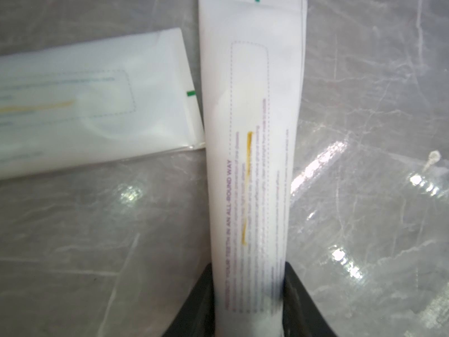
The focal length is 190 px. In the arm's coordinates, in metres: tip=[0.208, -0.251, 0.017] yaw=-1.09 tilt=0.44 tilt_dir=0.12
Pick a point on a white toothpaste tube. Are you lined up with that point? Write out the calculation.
White toothpaste tube: at (96, 101)
Spot straight below the gripper: (249, 272)
Gap right in the image: about -0.059 m
Gap up in the image: about 0.073 m
Image right, in the arm's axes = (cos(yaw), sin(yaw)) = (cos(-1.09), sin(-1.09)) = (0.462, -0.887)
Image up, in the arm's axes = (-sin(yaw), cos(yaw)) = (0.887, 0.462)
Move = gap right * image right + gap up * image up = -0.059 * (0.462, -0.887) + 0.073 * (0.887, 0.462) = (0.037, 0.086) m
Goal = tip + move = (0.208, -0.251) + (0.037, 0.086) = (0.245, -0.165) m
Distance to move = sqrt(0.037^2 + 0.086^2) = 0.094 m
Lined up (within 0.02 m)? 0.094 >= 0.02, so no
